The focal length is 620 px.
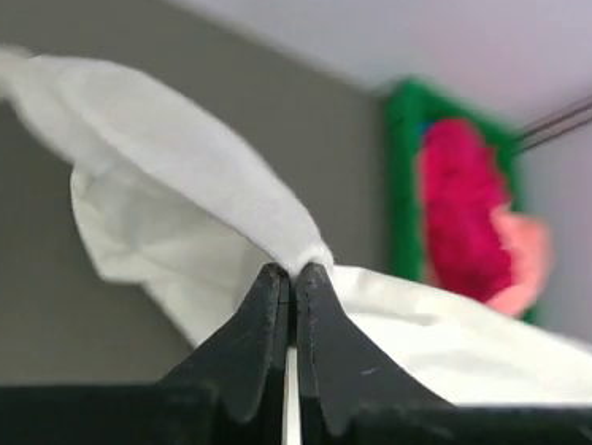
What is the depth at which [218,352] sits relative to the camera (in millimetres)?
93

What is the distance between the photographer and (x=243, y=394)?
0.076 meters

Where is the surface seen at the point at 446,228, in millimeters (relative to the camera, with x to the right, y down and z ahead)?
(197, 7, 812)

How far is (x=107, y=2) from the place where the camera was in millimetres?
691

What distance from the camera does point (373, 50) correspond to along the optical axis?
0.839 metres

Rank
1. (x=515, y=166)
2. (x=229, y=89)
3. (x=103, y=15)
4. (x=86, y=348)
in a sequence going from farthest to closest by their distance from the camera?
(x=515, y=166), (x=229, y=89), (x=103, y=15), (x=86, y=348)

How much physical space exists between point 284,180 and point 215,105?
0.124 metres

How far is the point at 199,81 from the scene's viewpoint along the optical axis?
735 millimetres

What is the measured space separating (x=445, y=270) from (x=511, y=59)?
0.313 meters

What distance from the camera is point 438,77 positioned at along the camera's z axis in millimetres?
898

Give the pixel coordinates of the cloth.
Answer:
[172,183]

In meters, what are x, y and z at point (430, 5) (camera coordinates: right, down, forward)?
(0.167, -0.269, 0.759)

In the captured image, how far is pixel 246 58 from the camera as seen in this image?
2.606 ft

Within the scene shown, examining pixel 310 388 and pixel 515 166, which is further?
pixel 515 166

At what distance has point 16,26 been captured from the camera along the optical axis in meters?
0.614

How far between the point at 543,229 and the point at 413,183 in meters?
0.247

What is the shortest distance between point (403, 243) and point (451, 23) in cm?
29.1

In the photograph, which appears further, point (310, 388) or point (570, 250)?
point (570, 250)
